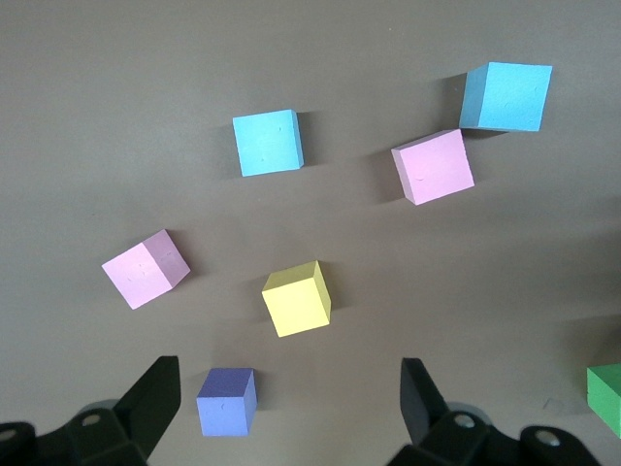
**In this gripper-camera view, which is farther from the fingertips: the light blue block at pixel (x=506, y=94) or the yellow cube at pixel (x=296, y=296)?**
the light blue block

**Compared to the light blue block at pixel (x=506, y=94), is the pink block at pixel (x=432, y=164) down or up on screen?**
down

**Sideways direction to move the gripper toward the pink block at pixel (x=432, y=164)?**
right

